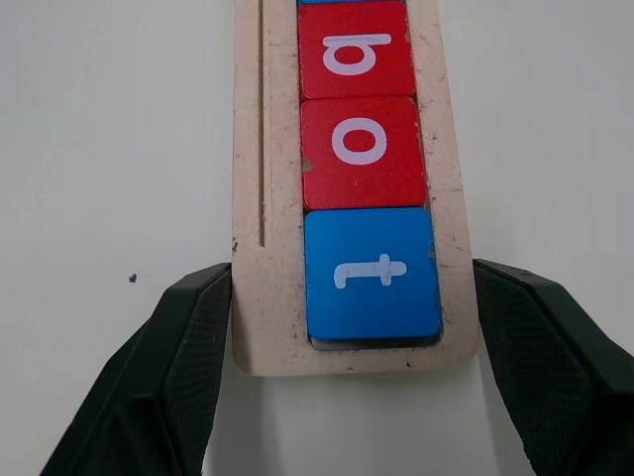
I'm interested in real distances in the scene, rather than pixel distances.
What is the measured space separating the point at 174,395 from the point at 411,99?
9.1cm

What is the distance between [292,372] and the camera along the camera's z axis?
3.67 inches

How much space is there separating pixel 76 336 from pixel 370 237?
8.5 centimetres

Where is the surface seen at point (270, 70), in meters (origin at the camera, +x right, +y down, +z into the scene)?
(-0.011, -0.047, 0.109)

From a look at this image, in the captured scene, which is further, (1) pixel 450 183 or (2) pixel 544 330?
(1) pixel 450 183

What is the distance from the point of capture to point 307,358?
93 millimetres

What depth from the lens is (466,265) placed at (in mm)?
92

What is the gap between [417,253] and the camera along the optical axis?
0.093m

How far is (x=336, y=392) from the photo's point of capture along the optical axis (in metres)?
0.098

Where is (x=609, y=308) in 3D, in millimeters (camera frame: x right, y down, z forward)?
(80, 19, 105)

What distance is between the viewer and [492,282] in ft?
0.277

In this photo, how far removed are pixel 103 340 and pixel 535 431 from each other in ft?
0.341

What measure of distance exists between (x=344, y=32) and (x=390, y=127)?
3.2cm

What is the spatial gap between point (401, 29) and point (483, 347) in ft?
0.290

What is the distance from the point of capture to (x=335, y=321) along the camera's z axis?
0.091 metres

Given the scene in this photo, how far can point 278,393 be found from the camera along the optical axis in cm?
9.9

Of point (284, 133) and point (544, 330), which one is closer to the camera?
point (544, 330)

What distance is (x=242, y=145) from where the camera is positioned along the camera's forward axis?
10.1 cm

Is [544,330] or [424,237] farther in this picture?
[424,237]

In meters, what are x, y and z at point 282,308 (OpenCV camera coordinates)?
(-0.007, 0.017, 0.096)

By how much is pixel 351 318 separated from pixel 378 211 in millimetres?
26
